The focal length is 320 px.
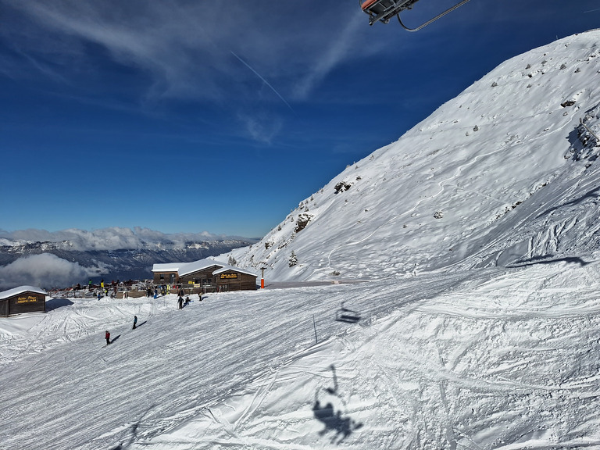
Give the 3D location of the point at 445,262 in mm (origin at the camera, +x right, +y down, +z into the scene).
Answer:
(12500, 3251, 27656)

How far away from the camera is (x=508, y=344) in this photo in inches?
404

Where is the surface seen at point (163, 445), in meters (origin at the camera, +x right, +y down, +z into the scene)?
(-3.74, 6.06, 8.85)

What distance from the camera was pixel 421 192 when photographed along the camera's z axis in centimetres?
4366

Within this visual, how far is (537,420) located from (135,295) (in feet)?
115

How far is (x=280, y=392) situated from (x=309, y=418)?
1377 mm

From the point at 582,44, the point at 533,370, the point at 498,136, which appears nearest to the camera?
the point at 533,370

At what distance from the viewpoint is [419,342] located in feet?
36.7

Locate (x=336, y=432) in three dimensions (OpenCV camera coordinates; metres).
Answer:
(0.96, 5.45, 8.48)

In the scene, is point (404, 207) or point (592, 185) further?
point (404, 207)

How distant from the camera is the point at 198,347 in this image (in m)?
18.6

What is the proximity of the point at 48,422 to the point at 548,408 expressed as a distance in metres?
19.2

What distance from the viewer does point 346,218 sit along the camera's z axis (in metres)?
51.6

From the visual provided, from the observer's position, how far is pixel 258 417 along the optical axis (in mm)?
9211

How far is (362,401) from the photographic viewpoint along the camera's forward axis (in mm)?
9250

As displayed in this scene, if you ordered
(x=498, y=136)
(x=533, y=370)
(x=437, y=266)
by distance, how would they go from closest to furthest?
(x=533, y=370) < (x=437, y=266) < (x=498, y=136)

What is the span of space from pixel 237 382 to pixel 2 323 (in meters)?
28.8

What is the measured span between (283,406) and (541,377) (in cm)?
712

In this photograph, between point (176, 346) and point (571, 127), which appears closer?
point (176, 346)

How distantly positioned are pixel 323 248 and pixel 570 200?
27.1 meters

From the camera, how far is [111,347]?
74.5ft

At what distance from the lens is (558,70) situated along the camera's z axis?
5153 centimetres

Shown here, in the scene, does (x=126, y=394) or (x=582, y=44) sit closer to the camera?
(x=126, y=394)
